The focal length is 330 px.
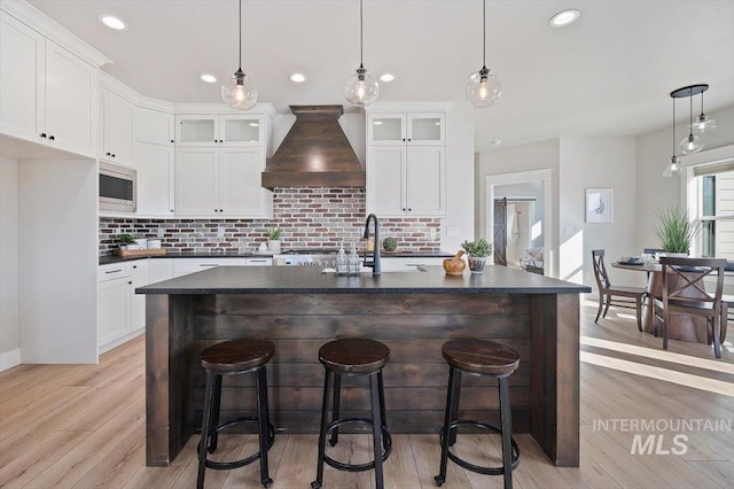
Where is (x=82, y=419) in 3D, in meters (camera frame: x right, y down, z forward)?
(-1.81, 1.11, 2.10)

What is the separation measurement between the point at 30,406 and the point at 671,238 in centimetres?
622

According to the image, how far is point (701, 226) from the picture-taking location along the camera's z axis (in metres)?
4.68

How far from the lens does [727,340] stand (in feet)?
11.8

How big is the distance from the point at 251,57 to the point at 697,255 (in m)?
6.34

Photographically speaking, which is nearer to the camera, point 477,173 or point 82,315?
point 82,315

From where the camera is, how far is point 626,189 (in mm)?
5625

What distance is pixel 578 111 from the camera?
14.5 feet

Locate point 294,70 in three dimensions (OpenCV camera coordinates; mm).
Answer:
(-720, -1718, 3258)

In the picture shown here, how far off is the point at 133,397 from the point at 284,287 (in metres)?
1.77

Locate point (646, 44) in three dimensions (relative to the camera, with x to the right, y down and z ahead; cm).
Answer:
(239, -171, 281)

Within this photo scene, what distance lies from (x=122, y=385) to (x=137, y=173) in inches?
95.5

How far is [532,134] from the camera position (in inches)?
214

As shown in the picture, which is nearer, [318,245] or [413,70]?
[413,70]

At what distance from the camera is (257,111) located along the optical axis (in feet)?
13.3

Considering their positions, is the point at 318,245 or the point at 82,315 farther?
the point at 318,245

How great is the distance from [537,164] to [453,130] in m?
2.42

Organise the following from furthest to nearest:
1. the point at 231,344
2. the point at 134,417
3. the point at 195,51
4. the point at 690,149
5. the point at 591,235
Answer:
the point at 591,235
the point at 690,149
the point at 195,51
the point at 134,417
the point at 231,344

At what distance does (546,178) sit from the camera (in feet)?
18.9

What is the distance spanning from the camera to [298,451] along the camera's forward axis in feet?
5.88

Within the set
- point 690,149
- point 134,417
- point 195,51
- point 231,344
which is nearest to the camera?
point 231,344

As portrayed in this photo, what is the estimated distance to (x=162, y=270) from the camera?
3.80m

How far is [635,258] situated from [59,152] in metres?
6.04
